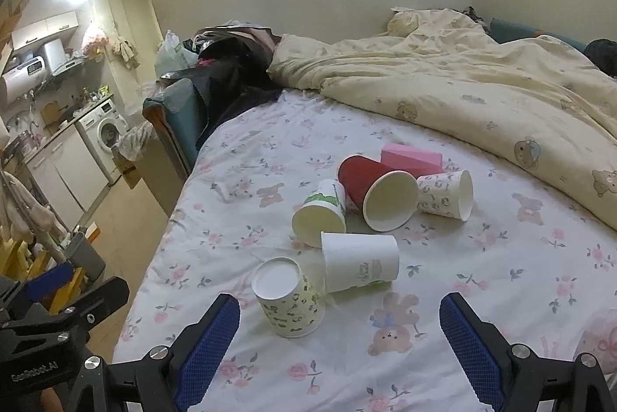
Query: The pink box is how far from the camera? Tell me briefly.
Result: Depth: 40.9 centimeters.
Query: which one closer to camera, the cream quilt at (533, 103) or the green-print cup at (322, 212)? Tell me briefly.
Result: The green-print cup is the nearer one.
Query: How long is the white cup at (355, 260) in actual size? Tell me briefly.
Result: I'd say 7.9 centimeters.
